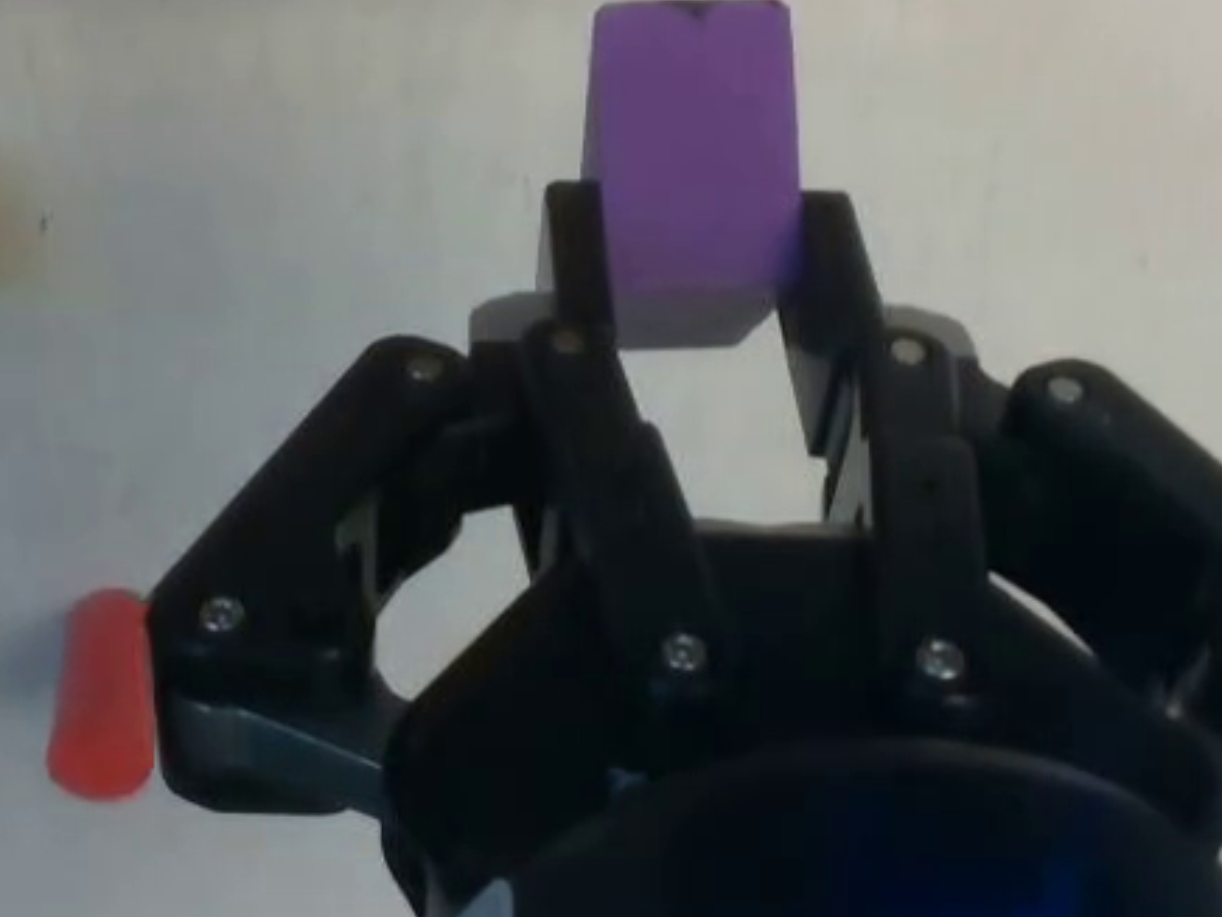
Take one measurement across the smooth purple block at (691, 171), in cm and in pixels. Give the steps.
True span ≈ 4.3 cm
Edge pixels: (687, 5), (696, 344)
Span in pixels = sqrt((696 - 687)^2 + (344 - 5)^2) = 339 px
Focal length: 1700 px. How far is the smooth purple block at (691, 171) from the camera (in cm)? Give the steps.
Depth = focal length * true span / span in pixels = 1700 * 4.3 / 339 = 21.6 cm
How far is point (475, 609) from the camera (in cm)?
52.3
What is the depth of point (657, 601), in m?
0.141
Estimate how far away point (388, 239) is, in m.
0.453
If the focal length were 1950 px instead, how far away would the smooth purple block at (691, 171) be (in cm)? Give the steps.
Depth = focal length * true span / span in pixels = 1950 * 4.3 / 339 = 24.7 cm
